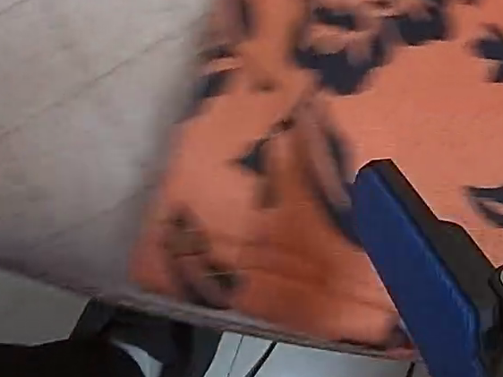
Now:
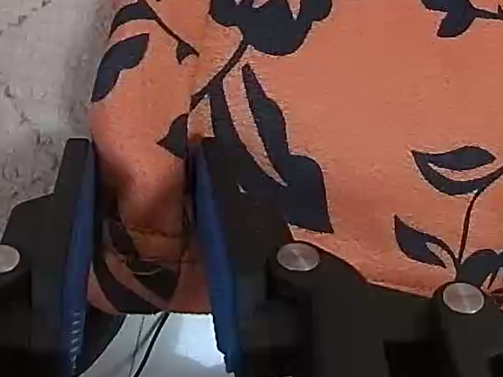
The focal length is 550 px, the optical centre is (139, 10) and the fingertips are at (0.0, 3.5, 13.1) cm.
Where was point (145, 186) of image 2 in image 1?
[223, 200]
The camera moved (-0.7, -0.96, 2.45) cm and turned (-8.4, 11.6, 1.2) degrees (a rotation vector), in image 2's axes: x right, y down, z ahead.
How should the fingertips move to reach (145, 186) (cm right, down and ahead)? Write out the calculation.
In image 1: (223, 200)
Lens distortion: significant, but it mostly cancels in the depth
Without the rotation = (223, 200) rotated by (8.4, -11.6, -1.2) degrees = (113, 111)
Disparity in y = 111 - 186 = -75 px
Pixels from centre = 111 - 10 = 101 px
Depth = (focal length · move down - pixels from centre · move ahead) / disparity = (550 · (-0.96) - 101 · 2.45) / (-75) = (-528 - 247.45) / (-75) = -775.45 / (-75) = 10.3 cm
Right of the camera = (x - centre x) · depth / focal length = (145 - 139) · 10.3 / 550 = 0.1 cm
Down from the camera = (y - centre y) · depth / focal length = (186 - 10) · 10.3 / 550 = 3.3 cm
From the fingertips = (right, down, depth) - fingertips = (0.1, 3.3, 10.3) - (0.0, 3.5, 13.1) = (0.1, -0.2, -2.8) cm
Between the fingers? maybe
